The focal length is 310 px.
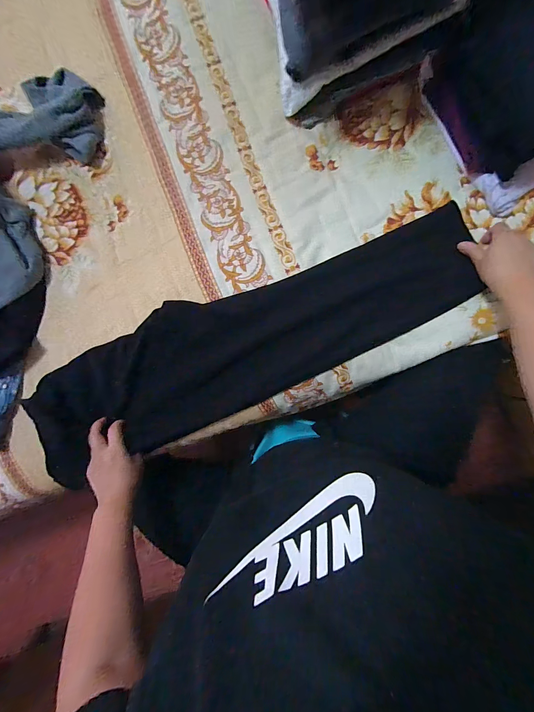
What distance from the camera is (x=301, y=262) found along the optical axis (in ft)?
1.68

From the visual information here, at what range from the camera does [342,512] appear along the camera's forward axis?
0.25 metres

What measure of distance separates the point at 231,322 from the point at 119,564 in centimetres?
38.0

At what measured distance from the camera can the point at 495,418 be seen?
485mm

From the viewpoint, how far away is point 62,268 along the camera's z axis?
56.5 cm

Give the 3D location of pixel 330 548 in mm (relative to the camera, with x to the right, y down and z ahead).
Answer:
(48, 147, 233)

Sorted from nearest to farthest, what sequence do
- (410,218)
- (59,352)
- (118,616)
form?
(118,616) < (410,218) < (59,352)

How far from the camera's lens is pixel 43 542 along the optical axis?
1357 millimetres

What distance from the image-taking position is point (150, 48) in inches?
20.78

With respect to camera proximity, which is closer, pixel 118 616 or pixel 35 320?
pixel 118 616

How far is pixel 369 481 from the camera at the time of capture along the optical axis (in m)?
0.26

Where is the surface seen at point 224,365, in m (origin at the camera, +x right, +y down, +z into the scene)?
(-0.073, 0.017, 0.533)

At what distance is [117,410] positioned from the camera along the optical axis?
1.688 ft

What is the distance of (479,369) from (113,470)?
0.62m

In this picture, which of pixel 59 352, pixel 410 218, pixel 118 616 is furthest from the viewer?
pixel 59 352

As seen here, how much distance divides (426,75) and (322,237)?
0.30 metres

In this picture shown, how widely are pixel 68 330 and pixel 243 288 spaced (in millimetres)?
324

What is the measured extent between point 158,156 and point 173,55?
16.7 centimetres

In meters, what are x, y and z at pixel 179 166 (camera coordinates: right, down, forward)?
(-0.153, -0.332, 0.536)

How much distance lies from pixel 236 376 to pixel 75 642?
1.236ft

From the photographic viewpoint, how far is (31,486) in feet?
1.85

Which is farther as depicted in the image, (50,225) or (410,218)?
(50,225)
